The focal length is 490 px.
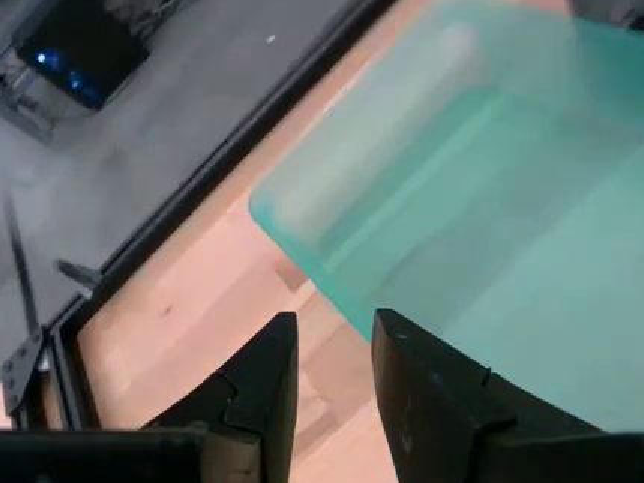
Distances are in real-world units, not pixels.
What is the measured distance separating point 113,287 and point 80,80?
2.55 meters

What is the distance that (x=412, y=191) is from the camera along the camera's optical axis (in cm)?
33.4

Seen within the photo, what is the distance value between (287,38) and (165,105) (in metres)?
0.69

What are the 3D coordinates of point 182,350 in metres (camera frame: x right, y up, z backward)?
(-0.110, -0.085, -0.370)

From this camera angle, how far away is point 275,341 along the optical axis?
0.09 metres

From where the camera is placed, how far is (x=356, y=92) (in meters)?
0.32

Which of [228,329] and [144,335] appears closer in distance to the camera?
[228,329]

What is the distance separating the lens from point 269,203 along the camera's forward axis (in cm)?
32.0

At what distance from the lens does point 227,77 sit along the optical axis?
214.2cm

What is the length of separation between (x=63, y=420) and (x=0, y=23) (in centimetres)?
278.6

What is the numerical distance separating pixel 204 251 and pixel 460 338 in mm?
226

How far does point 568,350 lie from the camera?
0.815ft

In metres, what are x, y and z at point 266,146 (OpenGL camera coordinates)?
(-0.050, 0.085, -0.431)

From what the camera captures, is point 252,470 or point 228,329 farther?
point 228,329

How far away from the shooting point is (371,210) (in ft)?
1.12

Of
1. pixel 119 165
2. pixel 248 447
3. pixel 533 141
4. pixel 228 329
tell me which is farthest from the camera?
pixel 119 165

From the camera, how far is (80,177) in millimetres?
2417

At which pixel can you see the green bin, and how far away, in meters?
(545, 231), 0.281 meters
